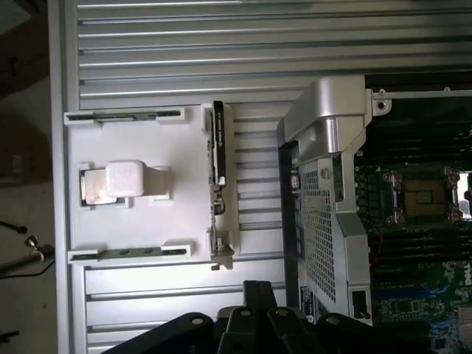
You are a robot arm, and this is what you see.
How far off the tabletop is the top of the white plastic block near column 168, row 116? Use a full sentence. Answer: Measured up from the tabletop, the highest point of the white plastic block near column 168, row 116 is at 33 mm.
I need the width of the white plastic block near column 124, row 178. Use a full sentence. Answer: Side to side, the width of the white plastic block near column 124, row 178 is about 28 mm.
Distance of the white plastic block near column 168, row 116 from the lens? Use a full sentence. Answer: From the viewpoint of this photo, the white plastic block near column 168, row 116 is 349 mm away.
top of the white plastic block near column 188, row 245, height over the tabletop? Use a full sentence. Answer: The top of the white plastic block near column 188, row 245 is 29 mm above the tabletop.
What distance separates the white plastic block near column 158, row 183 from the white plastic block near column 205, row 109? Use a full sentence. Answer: Measured in 3D, the distance from the white plastic block near column 158, row 183 to the white plastic block near column 205, row 109 is 100 mm.
